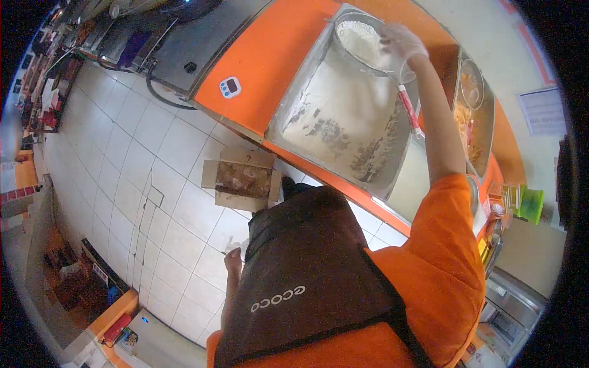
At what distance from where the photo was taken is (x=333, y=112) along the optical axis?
1.744 feet

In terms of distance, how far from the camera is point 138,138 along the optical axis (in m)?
1.399

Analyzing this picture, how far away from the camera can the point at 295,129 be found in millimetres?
529

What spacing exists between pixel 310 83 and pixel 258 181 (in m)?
0.787

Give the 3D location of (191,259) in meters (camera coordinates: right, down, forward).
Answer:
(-0.865, 0.712, 1.510)

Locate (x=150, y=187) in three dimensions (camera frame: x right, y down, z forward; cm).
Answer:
(-124.0, 4.0, 144.3)

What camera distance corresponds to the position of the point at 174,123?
4.549 ft

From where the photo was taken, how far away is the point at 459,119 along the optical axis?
0.552 metres

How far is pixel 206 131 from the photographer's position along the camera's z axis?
54.63 inches

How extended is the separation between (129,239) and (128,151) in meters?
0.953

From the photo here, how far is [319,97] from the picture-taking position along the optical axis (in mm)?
525

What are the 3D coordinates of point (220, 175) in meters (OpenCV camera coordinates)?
(-0.413, -0.046, 1.184)

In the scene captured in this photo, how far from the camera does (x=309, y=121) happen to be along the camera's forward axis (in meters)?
0.533

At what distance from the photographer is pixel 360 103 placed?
530mm

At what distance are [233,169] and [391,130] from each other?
3.202ft

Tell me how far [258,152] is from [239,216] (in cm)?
56.9
